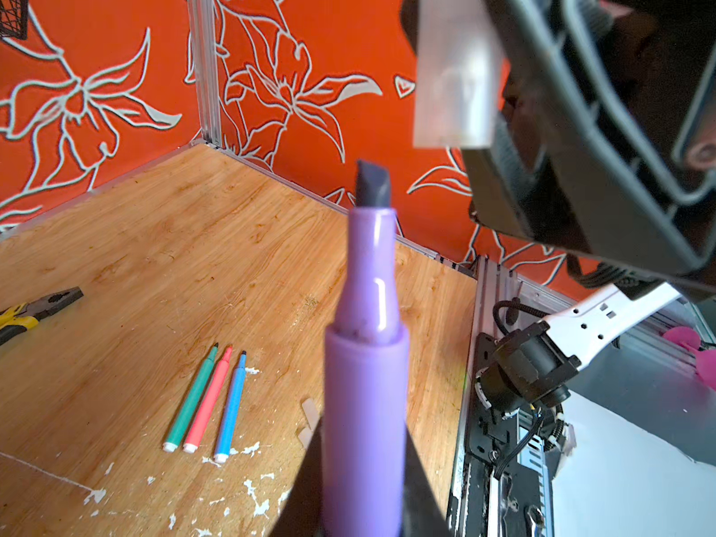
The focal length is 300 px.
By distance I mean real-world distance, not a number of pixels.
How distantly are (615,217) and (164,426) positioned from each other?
434 mm

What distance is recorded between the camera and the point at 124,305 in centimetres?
42.2

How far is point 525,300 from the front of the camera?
2.120 ft

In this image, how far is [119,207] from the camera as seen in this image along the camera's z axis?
528mm

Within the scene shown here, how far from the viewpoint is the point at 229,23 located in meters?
0.598

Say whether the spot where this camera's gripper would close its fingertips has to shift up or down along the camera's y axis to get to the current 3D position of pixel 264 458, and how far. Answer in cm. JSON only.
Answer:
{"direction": "down", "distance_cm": 15.7}

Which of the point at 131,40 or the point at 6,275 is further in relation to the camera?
the point at 131,40

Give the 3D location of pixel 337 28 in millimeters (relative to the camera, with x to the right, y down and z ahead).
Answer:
(-37, -410, 535)

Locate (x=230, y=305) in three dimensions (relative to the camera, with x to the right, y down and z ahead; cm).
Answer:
(-19.6, 5.2, 46.4)

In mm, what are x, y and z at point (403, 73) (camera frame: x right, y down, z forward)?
(84, -333, 540)

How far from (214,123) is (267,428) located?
2.262 ft

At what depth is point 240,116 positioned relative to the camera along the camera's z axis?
0.720 metres

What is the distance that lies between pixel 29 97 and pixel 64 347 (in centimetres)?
34.6

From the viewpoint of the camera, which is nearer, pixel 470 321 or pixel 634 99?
pixel 634 99

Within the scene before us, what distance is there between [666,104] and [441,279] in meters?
0.558

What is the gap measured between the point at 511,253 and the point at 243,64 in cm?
70.8

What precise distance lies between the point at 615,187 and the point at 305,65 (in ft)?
2.178

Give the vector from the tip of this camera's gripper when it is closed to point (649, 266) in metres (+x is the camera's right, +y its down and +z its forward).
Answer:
(0.077, -0.048, -0.017)

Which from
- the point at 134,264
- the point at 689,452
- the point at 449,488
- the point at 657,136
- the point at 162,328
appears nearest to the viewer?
the point at 657,136

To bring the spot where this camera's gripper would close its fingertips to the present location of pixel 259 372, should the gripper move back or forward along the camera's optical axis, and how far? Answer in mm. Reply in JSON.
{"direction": "forward", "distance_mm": 317}

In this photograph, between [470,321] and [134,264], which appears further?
[470,321]

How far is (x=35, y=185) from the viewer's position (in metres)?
0.475

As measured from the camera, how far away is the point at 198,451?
1.121 ft

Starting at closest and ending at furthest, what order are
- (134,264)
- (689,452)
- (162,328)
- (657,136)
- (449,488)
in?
(657,136) → (449,488) → (162,328) → (134,264) → (689,452)

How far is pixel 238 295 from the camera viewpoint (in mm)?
477

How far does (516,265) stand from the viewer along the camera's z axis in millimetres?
689

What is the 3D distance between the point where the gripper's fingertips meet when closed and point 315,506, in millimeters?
29
